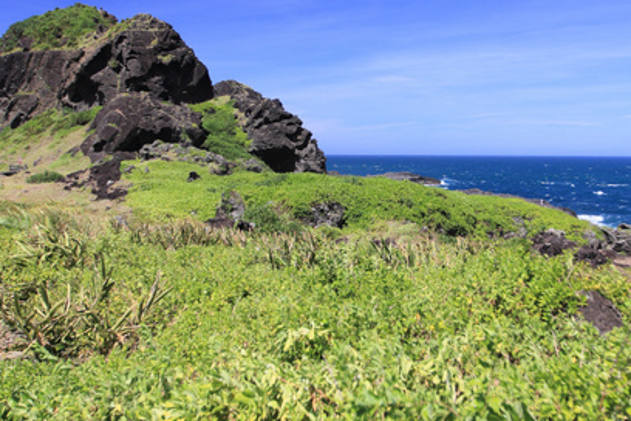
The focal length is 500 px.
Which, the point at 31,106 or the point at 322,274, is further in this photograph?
the point at 31,106

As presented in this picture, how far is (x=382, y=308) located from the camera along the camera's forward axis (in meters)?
5.88

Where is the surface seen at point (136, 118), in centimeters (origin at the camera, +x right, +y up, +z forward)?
(-1212, 642, 3642)

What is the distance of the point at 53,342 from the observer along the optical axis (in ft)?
23.7

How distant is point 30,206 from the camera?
24.3m

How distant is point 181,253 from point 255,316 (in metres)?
5.46

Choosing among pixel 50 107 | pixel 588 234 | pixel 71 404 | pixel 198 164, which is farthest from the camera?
pixel 50 107

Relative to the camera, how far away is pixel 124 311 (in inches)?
298

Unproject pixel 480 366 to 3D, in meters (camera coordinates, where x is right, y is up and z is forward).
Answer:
(1.22, -1.15, 3.65)

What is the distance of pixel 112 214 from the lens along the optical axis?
23.7 meters

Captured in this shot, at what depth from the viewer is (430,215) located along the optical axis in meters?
23.0

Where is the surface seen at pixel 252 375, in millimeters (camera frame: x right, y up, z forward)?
(-421, -1159, 3715)

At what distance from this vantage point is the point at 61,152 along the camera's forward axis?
44.2m

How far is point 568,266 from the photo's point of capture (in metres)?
6.95

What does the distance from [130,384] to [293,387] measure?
156 centimetres

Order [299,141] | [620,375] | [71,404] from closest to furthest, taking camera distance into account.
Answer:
[620,375], [71,404], [299,141]

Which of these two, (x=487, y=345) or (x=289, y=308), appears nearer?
(x=487, y=345)

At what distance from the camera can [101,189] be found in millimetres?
29260

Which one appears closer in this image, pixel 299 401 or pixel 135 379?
pixel 299 401

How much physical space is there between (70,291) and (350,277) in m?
3.95

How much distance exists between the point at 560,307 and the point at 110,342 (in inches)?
227

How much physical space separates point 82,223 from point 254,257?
7.30 metres

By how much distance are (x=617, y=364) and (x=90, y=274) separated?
8560 millimetres
